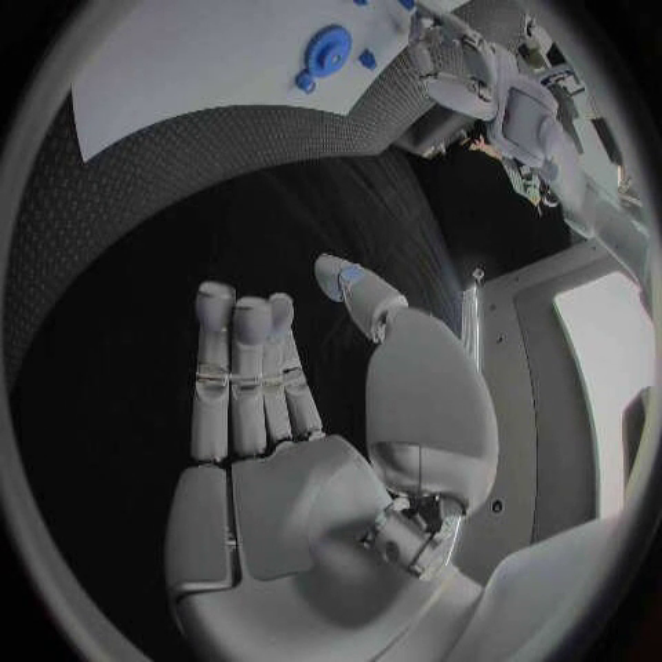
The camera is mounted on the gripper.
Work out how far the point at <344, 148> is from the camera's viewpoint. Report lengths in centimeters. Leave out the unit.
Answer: 40.8
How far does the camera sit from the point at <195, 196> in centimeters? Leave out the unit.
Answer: 20.5
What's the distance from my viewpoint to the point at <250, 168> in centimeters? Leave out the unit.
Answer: 25.2
